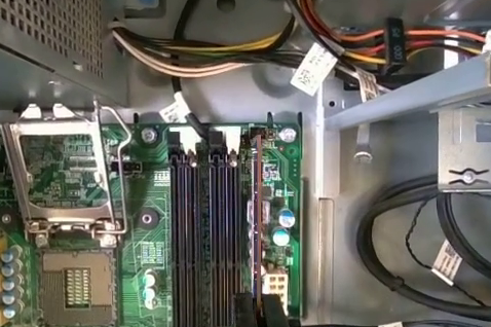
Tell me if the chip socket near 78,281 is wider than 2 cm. Yes
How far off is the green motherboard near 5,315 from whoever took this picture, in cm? Approximately 21.4 cm.
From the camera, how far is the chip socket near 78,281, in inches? The camera is 8.4 in from the chip socket near 78,281.
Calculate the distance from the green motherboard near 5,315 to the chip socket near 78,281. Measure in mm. About 43 mm, straight-line.
